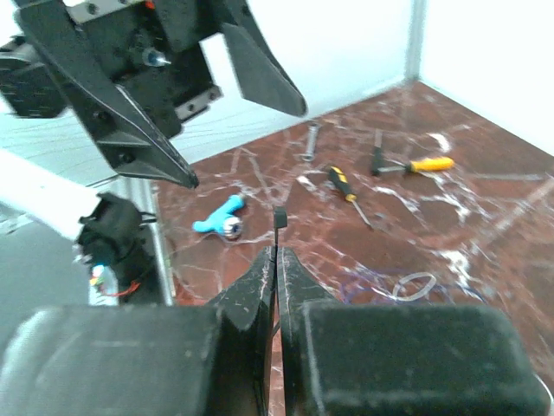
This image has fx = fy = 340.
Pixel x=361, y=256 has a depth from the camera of 52.3 cm.
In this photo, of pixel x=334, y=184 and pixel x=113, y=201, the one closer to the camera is pixel x=113, y=201.
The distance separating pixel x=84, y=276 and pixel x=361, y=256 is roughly 47.3 cm.
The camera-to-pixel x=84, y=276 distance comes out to 58.8 cm.
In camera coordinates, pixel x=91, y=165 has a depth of 75.7 cm.
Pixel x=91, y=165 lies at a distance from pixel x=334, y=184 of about 54.2 cm.
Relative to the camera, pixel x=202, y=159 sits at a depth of 77.9 cm.
